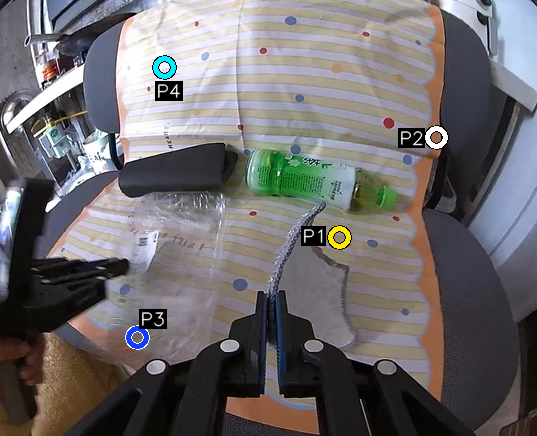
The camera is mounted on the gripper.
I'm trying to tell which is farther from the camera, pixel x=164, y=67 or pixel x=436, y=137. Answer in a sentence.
Between pixel x=164, y=67 and pixel x=436, y=137, the one lying at greater depth is pixel x=164, y=67.
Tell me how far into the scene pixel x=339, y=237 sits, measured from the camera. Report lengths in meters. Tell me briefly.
By my estimate, pixel x=339, y=237 is 0.291 m from the camera.
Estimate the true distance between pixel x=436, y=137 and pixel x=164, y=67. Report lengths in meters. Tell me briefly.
The Euclidean distance from pixel x=436, y=137 to pixel x=164, y=67 measures 0.445 m.
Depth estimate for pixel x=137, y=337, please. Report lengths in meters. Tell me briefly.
The camera sees pixel x=137, y=337 at a depth of 0.190 m.
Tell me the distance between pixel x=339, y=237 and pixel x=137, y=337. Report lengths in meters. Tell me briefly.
From pixel x=339, y=237 to pixel x=137, y=337 it is 0.263 m.
